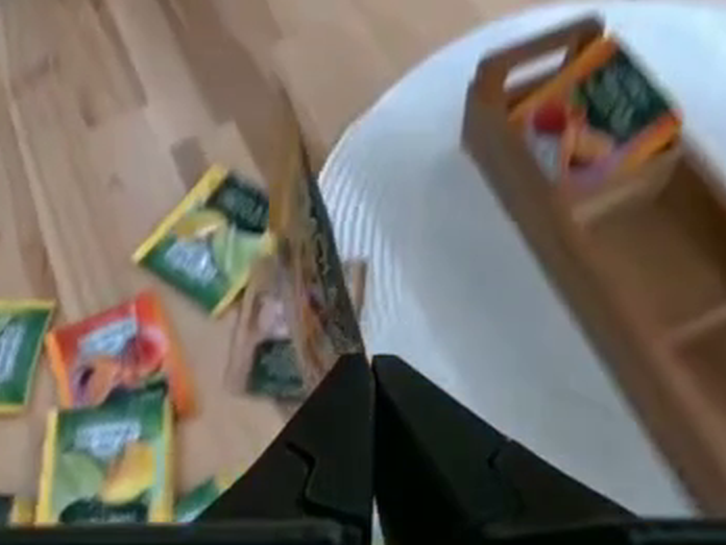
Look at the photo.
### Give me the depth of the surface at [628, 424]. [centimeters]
32.3

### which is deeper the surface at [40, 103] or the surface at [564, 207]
surface at [40, 103]

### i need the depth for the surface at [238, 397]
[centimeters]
33.9

